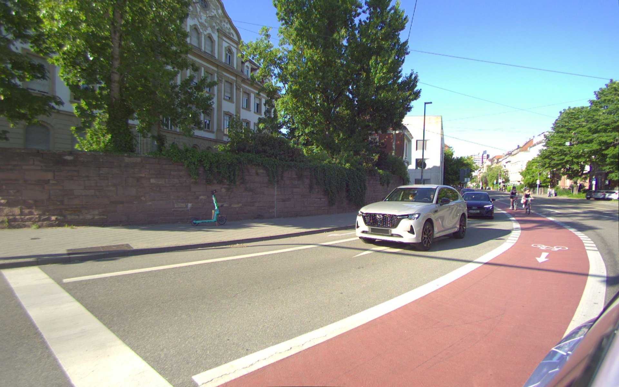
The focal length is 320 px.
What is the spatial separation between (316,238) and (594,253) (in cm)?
690

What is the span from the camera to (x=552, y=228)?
12365 mm

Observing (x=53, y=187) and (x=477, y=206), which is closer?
(x=53, y=187)

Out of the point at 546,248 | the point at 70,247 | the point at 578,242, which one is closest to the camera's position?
the point at 70,247

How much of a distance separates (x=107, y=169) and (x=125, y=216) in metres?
1.58

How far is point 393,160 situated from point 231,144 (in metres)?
18.9

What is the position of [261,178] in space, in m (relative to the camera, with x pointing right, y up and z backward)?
(-1.88, 0.47, -13.66)

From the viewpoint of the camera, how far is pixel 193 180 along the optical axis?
11921mm

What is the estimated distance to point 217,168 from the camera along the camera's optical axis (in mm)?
12325

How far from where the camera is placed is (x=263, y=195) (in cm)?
1369

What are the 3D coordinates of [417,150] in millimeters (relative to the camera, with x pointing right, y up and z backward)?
(20550, 6916, -58587)

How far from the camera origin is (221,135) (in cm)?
3940

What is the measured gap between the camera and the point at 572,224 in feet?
44.8

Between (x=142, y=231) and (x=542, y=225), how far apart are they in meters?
15.1

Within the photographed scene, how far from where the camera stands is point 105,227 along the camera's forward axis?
10.1m

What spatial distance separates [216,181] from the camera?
12394 mm

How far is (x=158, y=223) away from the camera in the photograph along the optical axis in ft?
36.5

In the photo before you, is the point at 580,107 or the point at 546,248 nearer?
the point at 546,248

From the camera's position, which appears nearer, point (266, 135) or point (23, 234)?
point (23, 234)

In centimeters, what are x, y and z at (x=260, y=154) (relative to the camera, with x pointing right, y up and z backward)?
(-195, 149, -1407)

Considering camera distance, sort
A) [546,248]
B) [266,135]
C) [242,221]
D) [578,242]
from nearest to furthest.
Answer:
[546,248]
[578,242]
[242,221]
[266,135]

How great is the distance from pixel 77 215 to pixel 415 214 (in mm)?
10326

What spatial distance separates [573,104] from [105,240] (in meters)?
72.3
